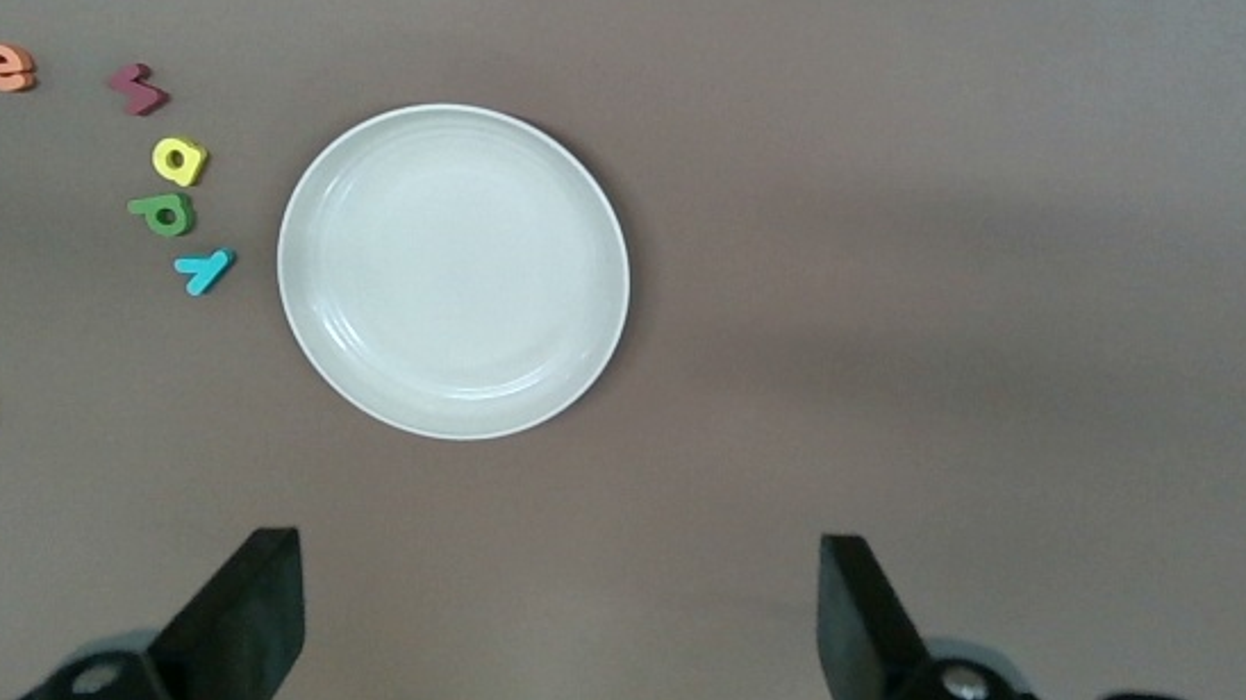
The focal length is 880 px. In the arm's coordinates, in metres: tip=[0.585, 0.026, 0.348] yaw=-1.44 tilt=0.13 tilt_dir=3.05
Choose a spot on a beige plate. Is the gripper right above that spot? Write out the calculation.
Beige plate: at (451, 267)
Spot straight below the gripper: (618, 189)
Error right in the image ≈ -0.099 m
Error up in the image ≈ -0.045 m
Image right, in the arm's axes = (cos(yaw), sin(yaw)) = (cos(-1.44), sin(-1.44)) = (0.130, -0.991)
Image up, in the arm's axes = (-sin(yaw), cos(yaw)) = (0.991, 0.130)
Move = error right * image right + error up * image up = -0.099 * (0.130, -0.991) + (-0.045) * (0.991, 0.130) = (-0.057, 0.092) m
Target = tip + move = (0.585, 0.026) + (-0.057, 0.092) = (0.528, 0.118) m
Distance to move = sqrt((-0.057)^2 + 0.092^2) = 0.108 m
Lined up (within 0.02 m)? 0.108 >= 0.02, so no
